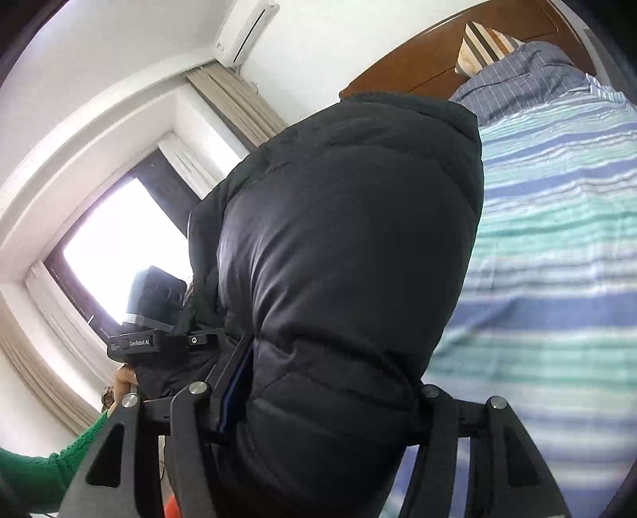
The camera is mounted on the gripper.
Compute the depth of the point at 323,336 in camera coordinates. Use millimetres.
About 77 millimetres from the camera.
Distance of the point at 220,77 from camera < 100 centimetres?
no
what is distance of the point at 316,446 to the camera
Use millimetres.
65 millimetres, roughly.
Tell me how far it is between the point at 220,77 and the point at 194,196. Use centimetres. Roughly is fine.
They're about 144 centimetres apart.
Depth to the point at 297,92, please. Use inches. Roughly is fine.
Looks like 68 inches.
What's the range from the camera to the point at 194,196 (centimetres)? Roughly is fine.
258 centimetres, roughly.
